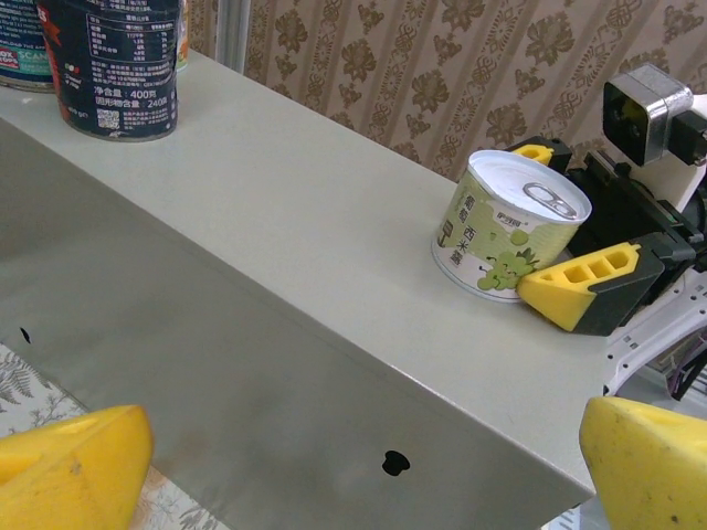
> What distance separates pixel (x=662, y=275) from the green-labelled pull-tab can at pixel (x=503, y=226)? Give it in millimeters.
93 millimetres
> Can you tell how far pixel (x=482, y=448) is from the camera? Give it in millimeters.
199 millimetres
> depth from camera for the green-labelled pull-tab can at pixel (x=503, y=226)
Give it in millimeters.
232 millimetres
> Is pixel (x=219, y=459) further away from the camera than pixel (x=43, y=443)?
yes
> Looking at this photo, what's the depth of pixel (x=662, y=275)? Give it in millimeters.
234 millimetres
